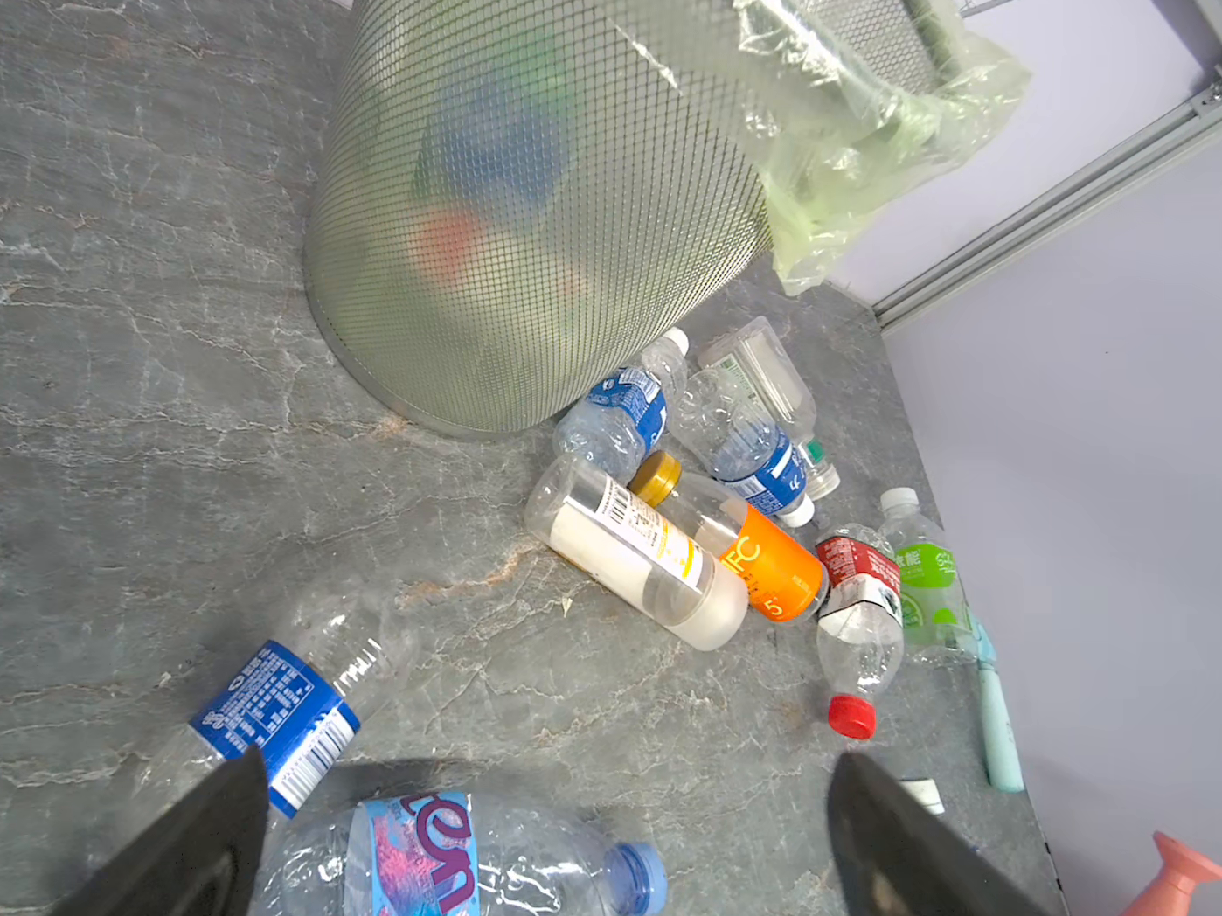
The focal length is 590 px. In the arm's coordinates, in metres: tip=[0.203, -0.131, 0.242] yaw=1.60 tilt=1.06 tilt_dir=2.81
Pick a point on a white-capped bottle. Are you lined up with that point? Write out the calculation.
White-capped bottle: pixel (600, 526)
Going straight down, the gripper lands at: (254, 801)
Offset right in the image ≈ 0.162 m
Offset up in the image ≈ 0.136 m
Image right, in the arm's axes = (cos(yaw), sin(yaw)) = (cos(1.60), sin(1.60)) = (-0.029, 1.000)
Image up, in the arm's axes = (-sin(yaw), cos(yaw)) = (-1.000, -0.029)
Move = offset right · image right + offset up · image up = 0.162 · (-0.029, 1.000) + 0.136 · (-1.000, -0.029) = (-0.141, 0.158) m
Target = tip + move = (0.203, -0.131) + (-0.141, 0.158) = (0.062, 0.027) m
Distance to move = √((-0.141)² + 0.158²) = 0.212 m
Lined up (within 0.02 m)? 0.212 ≥ 0.02, so no
